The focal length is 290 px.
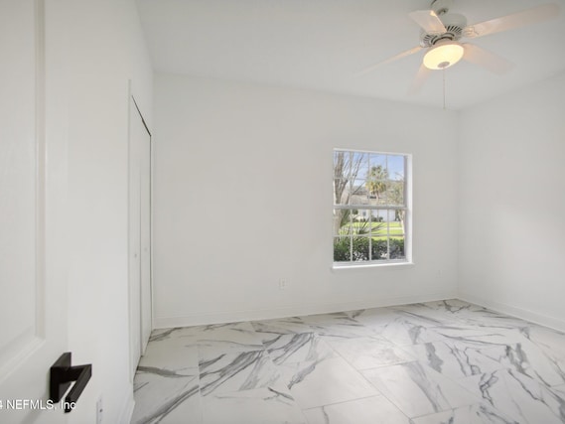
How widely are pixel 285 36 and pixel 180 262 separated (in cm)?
240

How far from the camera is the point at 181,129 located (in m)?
3.13

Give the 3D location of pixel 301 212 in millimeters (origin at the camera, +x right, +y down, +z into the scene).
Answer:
(227, 11, 3511)

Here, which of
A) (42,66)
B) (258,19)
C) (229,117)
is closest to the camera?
(42,66)

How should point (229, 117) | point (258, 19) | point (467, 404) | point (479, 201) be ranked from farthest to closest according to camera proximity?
point (479, 201) → point (229, 117) → point (258, 19) → point (467, 404)

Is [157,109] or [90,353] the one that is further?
[157,109]

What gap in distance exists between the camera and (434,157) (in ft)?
13.3

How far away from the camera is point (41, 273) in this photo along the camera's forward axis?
0.55 metres

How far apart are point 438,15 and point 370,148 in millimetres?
1833

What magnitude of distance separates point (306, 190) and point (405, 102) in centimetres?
186

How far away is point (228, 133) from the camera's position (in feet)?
10.7

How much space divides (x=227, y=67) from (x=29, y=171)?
2.84 metres

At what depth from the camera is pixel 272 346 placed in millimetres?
2673

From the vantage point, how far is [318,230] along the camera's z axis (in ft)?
11.7

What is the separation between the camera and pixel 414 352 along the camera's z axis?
2.54 metres

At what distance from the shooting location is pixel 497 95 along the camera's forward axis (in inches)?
144

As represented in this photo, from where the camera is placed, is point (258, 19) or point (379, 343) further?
point (379, 343)

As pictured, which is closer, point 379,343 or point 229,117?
point 379,343

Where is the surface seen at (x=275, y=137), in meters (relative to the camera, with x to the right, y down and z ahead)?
(-0.08, -0.87, 3.42)

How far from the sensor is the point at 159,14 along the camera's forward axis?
7.24 ft

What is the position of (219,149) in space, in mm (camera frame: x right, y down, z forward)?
(-692, -694, 3242)

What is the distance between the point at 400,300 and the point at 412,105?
8.65 ft

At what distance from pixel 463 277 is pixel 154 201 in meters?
4.16
